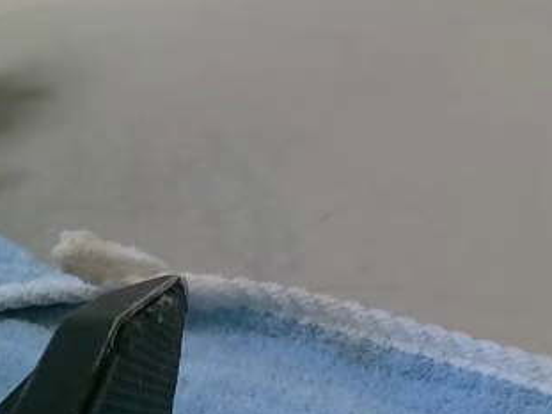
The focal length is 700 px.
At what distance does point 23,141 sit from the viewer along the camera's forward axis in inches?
11.91

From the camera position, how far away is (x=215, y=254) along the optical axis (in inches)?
8.67

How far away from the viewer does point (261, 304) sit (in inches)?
6.65

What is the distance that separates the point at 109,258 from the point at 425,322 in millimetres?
88

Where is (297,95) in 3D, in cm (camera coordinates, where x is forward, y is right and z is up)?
(28.8, 0.9, 4.6)

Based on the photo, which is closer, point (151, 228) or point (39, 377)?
point (39, 377)

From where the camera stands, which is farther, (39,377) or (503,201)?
(503,201)

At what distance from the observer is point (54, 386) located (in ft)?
0.228

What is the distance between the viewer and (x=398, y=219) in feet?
0.708

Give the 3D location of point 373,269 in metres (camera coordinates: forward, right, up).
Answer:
(0.201, 0.029, -0.018)

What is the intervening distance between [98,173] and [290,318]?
0.434 feet

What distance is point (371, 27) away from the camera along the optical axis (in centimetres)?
32.5

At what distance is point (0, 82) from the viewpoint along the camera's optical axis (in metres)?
0.356

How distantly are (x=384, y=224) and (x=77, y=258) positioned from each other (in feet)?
0.300

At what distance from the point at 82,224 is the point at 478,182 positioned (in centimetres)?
13.5

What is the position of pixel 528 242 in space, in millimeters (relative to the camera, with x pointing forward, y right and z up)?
(197, 73, -10)

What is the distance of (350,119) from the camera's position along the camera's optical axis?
266 millimetres

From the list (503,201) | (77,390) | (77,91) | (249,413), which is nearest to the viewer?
(77,390)

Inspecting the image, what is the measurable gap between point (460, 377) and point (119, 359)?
9.8 cm

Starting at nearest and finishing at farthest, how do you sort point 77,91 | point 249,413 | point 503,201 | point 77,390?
point 77,390, point 249,413, point 503,201, point 77,91

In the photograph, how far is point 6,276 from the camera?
0.627 feet

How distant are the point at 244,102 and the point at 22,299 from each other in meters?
0.143

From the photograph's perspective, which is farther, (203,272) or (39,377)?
(203,272)
